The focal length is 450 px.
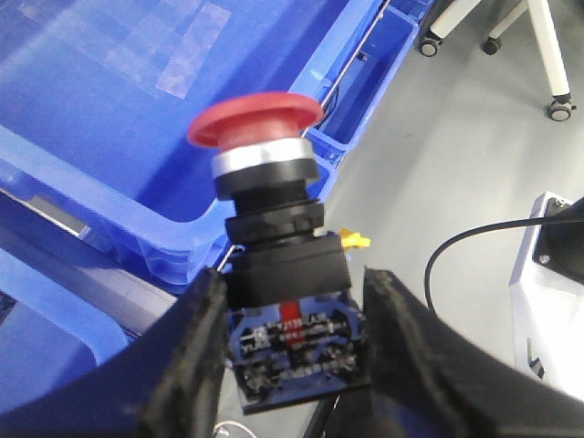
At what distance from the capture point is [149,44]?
1.509ft

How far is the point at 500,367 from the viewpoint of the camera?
7.0cm

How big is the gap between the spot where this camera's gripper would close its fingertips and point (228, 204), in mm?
139

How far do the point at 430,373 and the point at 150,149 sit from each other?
391 mm

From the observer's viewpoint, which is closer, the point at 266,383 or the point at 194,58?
the point at 266,383

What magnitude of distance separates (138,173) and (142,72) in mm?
110

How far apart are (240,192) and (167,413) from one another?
62 mm

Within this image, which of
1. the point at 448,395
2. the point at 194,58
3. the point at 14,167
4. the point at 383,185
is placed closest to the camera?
the point at 448,395

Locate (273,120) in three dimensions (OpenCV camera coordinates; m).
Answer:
(-0.005, -0.020, 0.115)

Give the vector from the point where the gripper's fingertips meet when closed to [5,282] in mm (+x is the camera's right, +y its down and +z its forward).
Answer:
(-133, 5, 94)

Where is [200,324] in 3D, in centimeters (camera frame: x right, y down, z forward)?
(-1.7, 2.3, 8.5)

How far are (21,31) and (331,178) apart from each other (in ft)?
2.07

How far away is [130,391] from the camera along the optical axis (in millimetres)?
62

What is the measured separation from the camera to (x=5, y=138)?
0.770 feet

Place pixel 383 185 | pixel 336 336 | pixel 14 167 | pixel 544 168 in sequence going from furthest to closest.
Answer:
pixel 544 168, pixel 383 185, pixel 14 167, pixel 336 336

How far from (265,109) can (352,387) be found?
7.1cm

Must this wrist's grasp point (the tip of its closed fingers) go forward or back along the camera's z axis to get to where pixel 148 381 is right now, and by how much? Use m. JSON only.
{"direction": "back", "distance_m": 0.051}

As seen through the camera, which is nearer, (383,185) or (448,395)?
(448,395)

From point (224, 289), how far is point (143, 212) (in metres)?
0.15

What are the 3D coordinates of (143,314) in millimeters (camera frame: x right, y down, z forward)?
(-100, 77, 304)

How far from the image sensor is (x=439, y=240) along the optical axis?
4.747ft

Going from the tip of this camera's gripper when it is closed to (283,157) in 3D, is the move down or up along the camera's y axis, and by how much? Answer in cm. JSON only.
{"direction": "up", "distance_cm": 4.4}

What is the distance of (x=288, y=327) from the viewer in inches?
4.35

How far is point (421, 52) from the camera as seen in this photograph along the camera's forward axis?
1791 mm

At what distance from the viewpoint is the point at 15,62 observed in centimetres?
41.9

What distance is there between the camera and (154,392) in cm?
6.2
